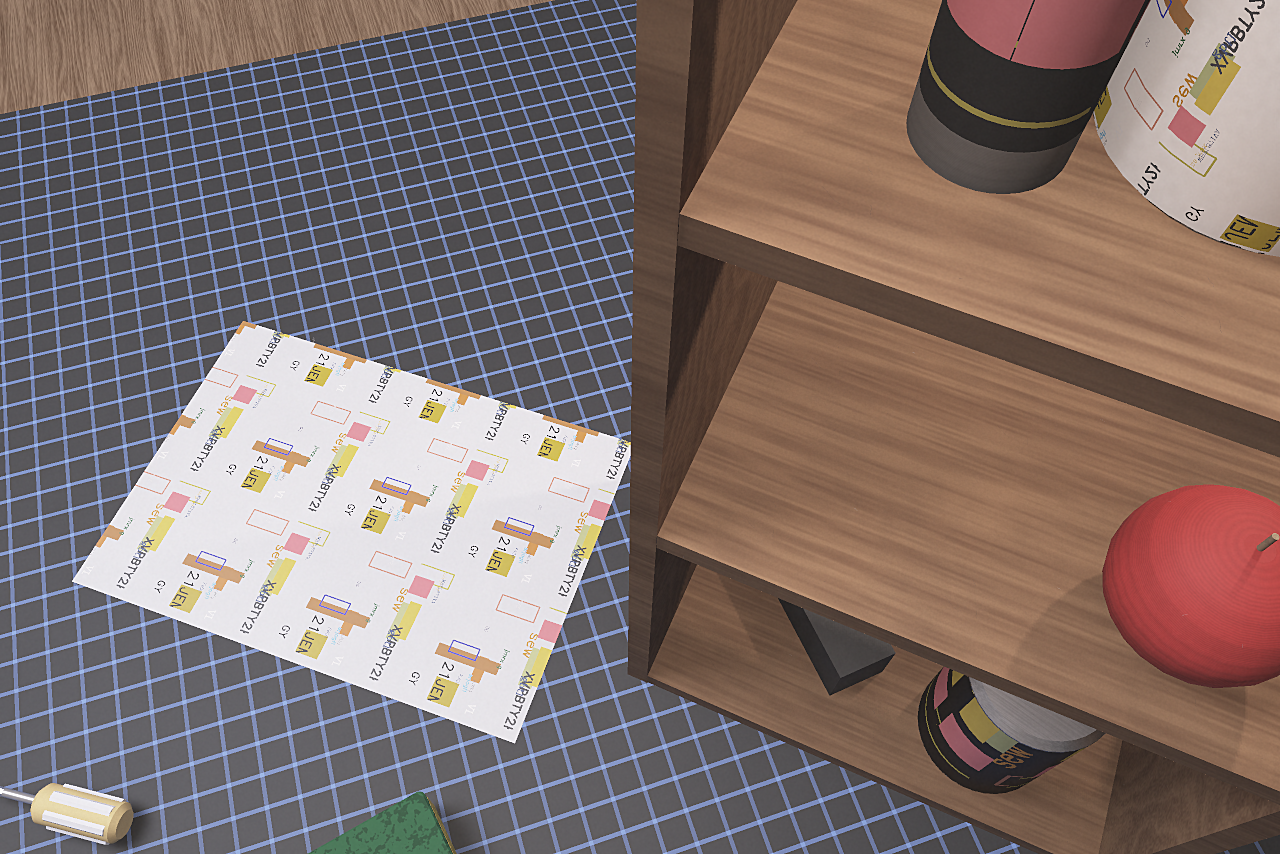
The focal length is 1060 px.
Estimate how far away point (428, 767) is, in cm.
60.5
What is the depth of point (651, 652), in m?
0.594
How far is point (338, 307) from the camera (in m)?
0.764
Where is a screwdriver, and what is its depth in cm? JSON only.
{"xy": [77, 812], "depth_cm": 56.9}
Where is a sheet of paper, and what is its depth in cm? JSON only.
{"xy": [366, 526], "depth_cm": 67.9}
